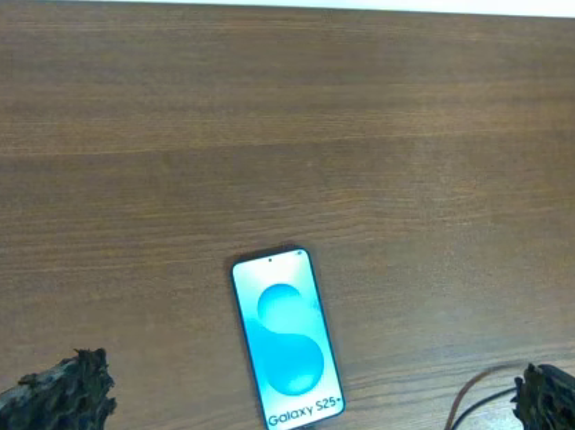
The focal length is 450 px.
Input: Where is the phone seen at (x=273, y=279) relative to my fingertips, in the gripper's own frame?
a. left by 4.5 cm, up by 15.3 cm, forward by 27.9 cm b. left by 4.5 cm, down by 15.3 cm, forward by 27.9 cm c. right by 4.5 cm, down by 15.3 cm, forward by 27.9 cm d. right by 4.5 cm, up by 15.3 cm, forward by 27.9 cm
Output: b
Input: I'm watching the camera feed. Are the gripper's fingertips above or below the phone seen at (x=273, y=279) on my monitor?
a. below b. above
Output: a
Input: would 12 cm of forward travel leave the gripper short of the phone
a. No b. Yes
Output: b
